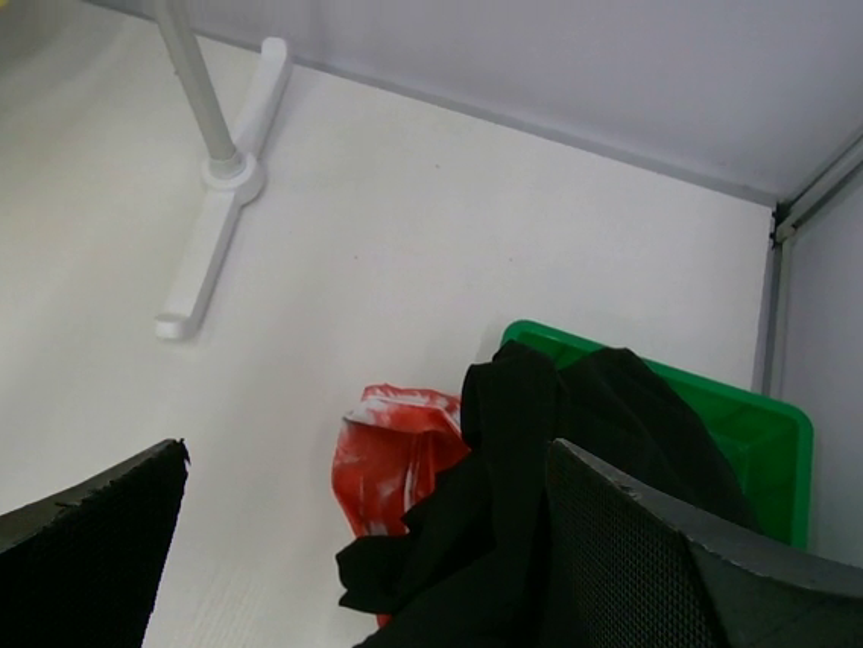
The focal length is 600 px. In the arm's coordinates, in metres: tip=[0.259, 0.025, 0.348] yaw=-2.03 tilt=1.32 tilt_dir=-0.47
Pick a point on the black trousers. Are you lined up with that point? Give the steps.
Black trousers: pixel (511, 472)
Going straight down, the gripper lands at: (352, 556)
Offset right in the image ≈ 0.064 m
Offset up in the image ≈ 0.020 m
Image right, in the arm's axes = (cos(yaw), sin(yaw)) = (cos(-2.03), sin(-2.03)) = (-0.443, -0.896)
Image up, in the arm's axes = (-sin(yaw), cos(yaw)) = (0.896, -0.443)
Move = offset right × image right + offset up × image up = 0.064 × (-0.443, -0.896) + 0.020 × (0.896, -0.443) = (-0.010, -0.066) m
New position = tip + move = (0.259, 0.025) + (-0.010, -0.066) = (0.249, -0.041) m
Length of the move = √((-0.010)² + (-0.066)²) = 0.067 m
Lined up (within 0.02 m)? 0.067 ≥ 0.02, so no
